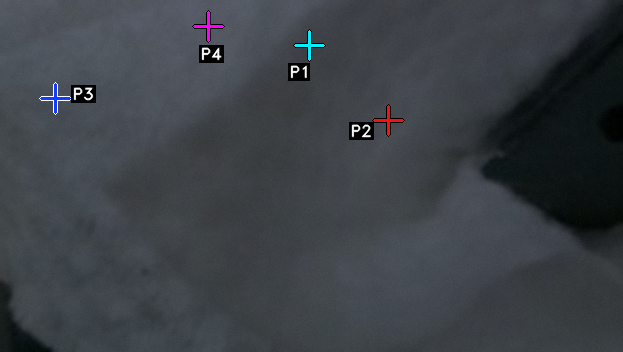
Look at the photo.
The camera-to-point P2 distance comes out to 5.8cm.
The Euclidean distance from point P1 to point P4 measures 1.5cm.
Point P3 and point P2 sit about 2.9cm from each other.
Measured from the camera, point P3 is 6.2cm away.
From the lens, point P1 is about 5.1cm away.
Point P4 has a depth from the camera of 6.2cm.
